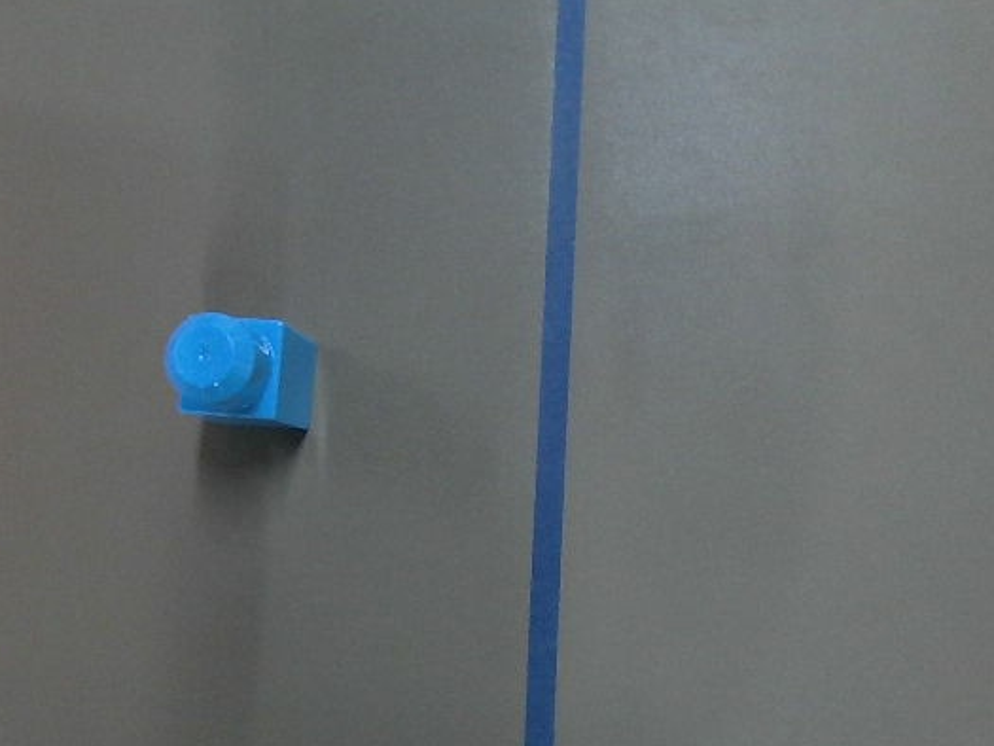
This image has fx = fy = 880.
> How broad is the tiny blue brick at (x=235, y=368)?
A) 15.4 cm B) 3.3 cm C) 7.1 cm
B) 3.3 cm
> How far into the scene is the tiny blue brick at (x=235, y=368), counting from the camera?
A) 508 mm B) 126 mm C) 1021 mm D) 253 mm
D) 253 mm
